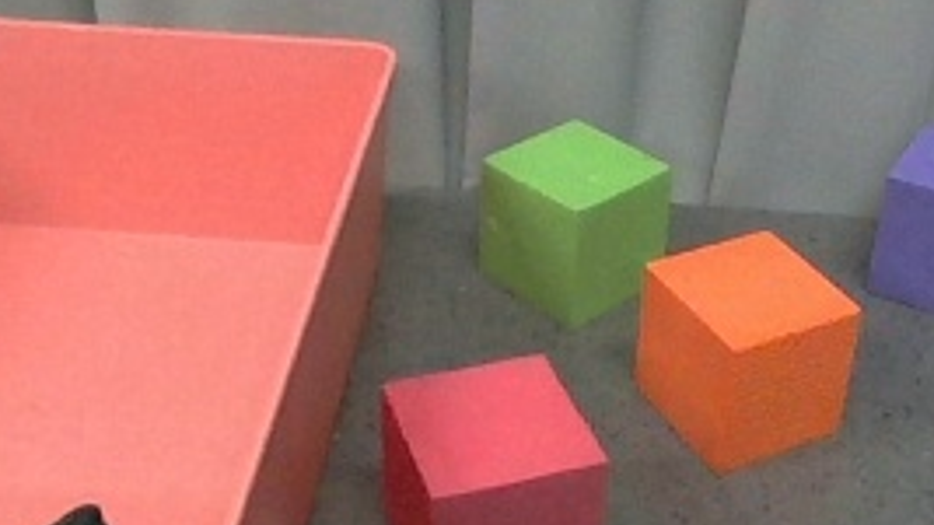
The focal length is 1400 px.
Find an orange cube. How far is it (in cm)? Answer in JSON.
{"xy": [750, 337], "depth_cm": 50.9}
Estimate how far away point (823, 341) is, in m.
0.53
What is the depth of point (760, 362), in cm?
51.3
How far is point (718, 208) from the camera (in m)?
0.71
